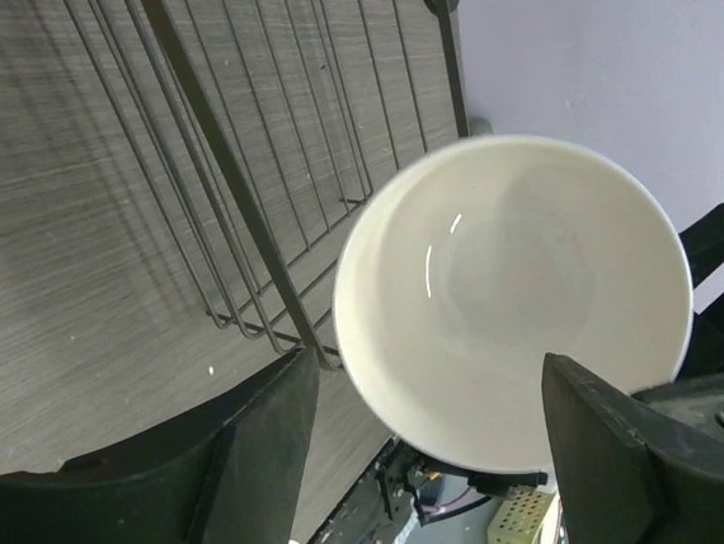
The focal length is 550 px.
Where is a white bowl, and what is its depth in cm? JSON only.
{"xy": [513, 261], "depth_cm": 19.8}
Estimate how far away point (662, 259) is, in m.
0.17
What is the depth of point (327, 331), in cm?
48.0
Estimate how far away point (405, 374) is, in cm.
19.4
